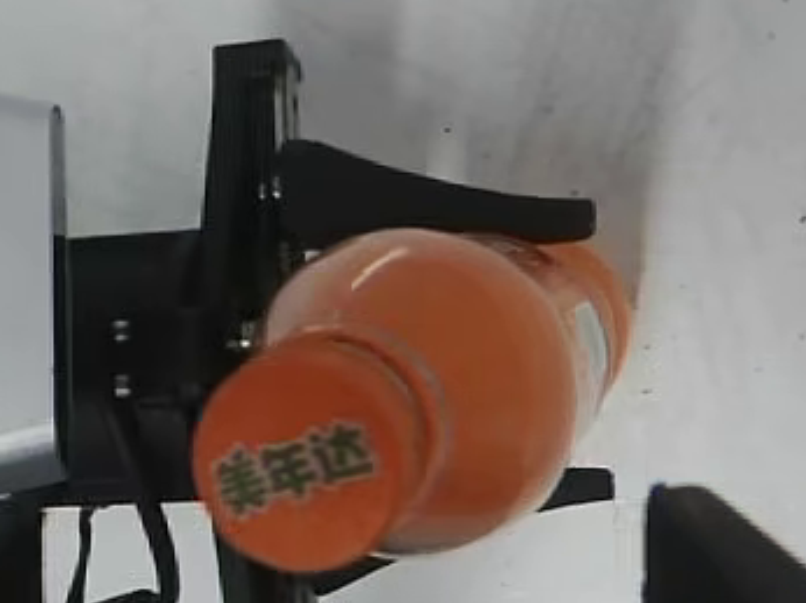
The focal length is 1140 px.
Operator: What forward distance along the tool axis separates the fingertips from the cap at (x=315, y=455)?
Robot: Roughly 0.029 m ahead of the tips.
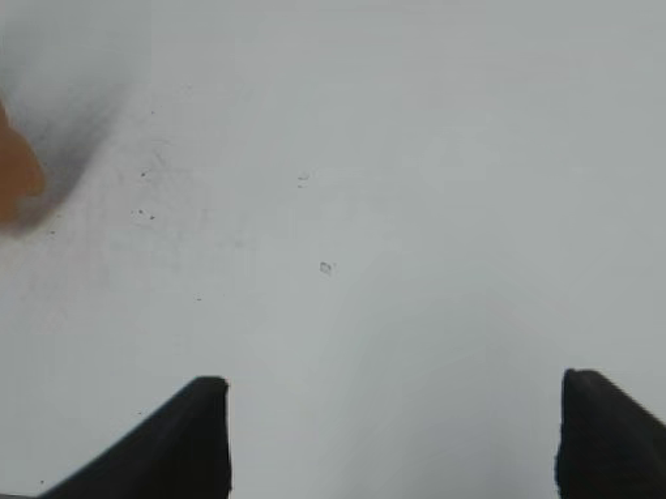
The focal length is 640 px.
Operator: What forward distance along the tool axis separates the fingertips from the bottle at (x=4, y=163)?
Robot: Roughly 0.284 m ahead of the tips.
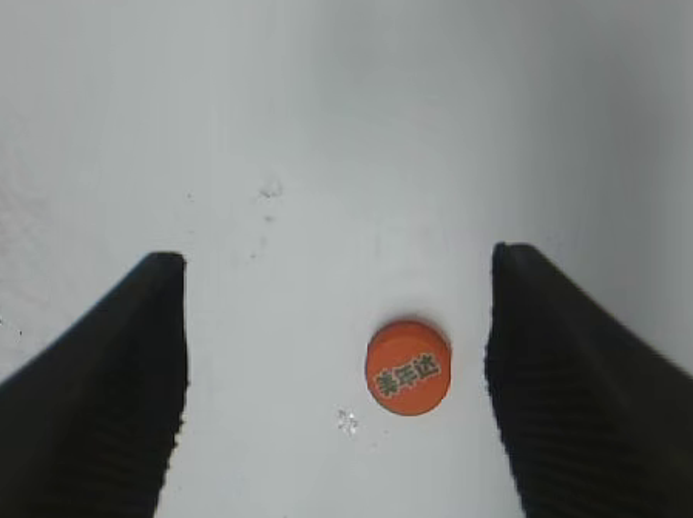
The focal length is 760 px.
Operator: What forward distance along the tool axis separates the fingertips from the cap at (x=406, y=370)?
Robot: Roughly 0.100 m ahead of the tips.
